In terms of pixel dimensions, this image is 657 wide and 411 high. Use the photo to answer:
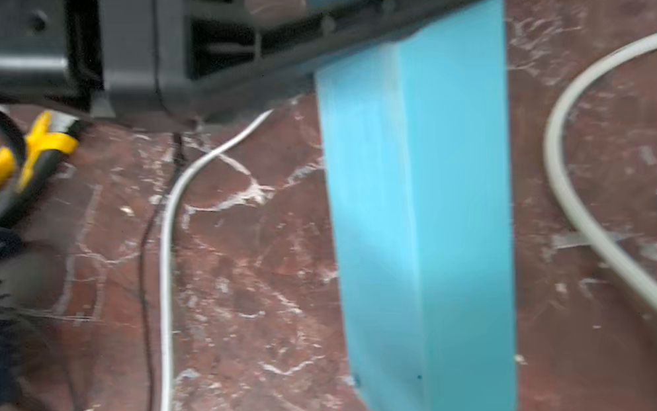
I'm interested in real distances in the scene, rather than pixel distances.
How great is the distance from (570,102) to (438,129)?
0.614ft

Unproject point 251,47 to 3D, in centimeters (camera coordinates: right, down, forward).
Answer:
(-1.4, -2.5, 8.1)

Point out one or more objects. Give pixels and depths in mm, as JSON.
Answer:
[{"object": "bar", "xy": [417, 225], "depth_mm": 112}]

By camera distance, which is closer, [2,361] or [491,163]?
[491,163]

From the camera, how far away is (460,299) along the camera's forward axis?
118 millimetres

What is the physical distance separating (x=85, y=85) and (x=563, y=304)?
0.235 metres

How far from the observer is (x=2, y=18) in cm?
7.0

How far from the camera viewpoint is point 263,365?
256 mm

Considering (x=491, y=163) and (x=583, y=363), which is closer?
(x=491, y=163)

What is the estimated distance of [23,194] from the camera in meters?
0.321

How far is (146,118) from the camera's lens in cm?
8.2

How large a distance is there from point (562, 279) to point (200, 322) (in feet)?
0.680

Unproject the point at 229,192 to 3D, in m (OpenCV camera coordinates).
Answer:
(-0.068, -0.007, 0.296)

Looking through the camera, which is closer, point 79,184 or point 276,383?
point 276,383

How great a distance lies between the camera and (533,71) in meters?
0.276

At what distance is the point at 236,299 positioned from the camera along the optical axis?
10.74 inches

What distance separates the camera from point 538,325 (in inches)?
9.22

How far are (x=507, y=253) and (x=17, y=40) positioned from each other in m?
0.116
